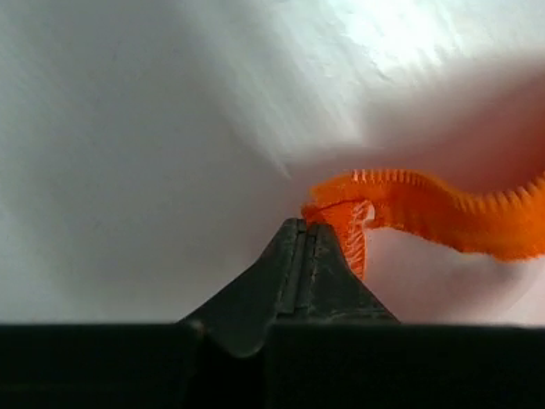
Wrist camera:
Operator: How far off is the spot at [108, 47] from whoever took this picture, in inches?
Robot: ~6.1 inches
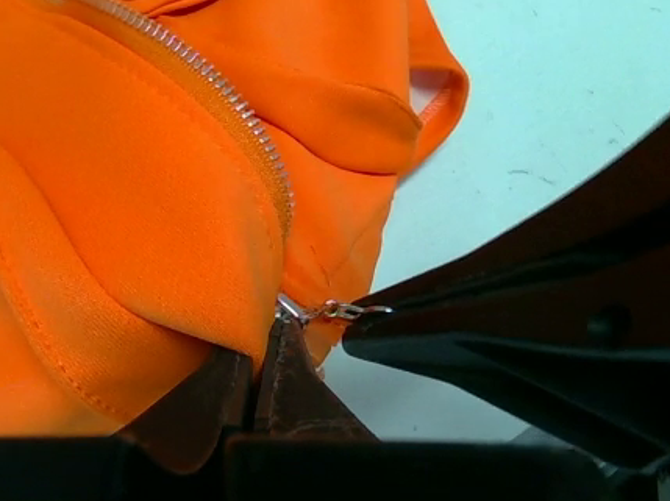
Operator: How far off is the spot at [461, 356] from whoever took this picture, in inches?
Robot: ~6.1 inches
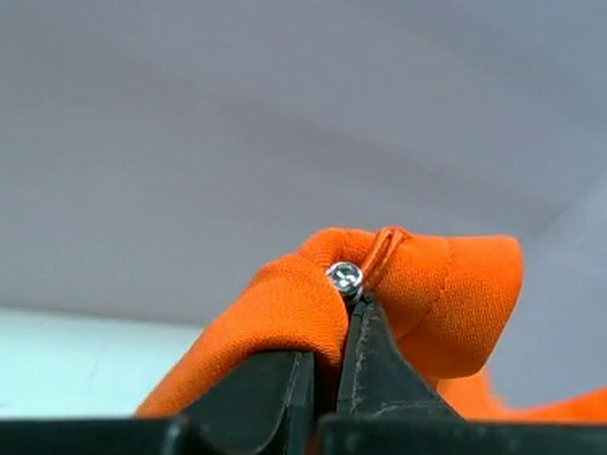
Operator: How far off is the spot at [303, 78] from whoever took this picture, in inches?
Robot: ~26.0 inches
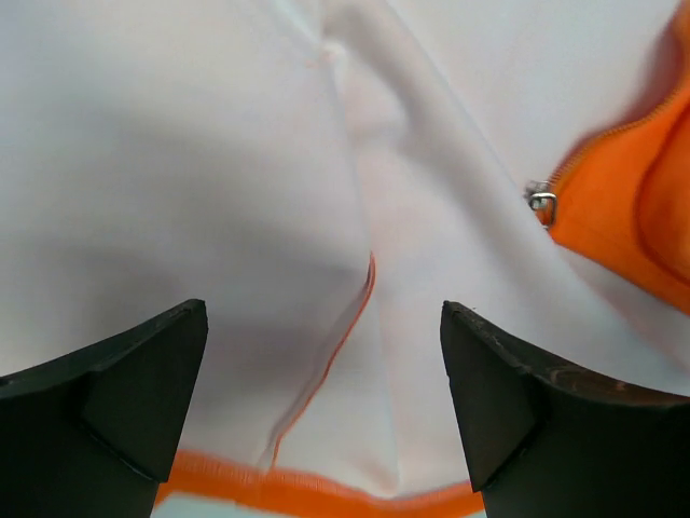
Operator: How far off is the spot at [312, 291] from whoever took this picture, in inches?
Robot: ~8.1 inches
